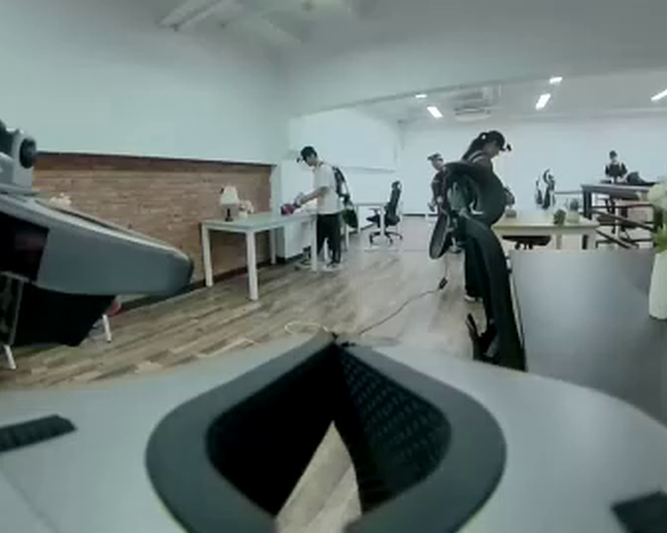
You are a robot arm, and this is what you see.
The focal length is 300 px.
Comparing the point at (394, 78) with the point at (90, 189), the object at greater depth is the point at (394, 78).
The depth of the point at (252, 106) is ten feet.
Straight-line distance, the point at (90, 189) to the point at (169, 321): four feet.
The point at (218, 333) has a depth from the camera of seven feet.
The point at (460, 8) appears at a camera distance of seven feet.
The depth of the point at (167, 40) is seven feet.
The direct distance between the point at (460, 8) and the point at (394, 78) works out to three feet.
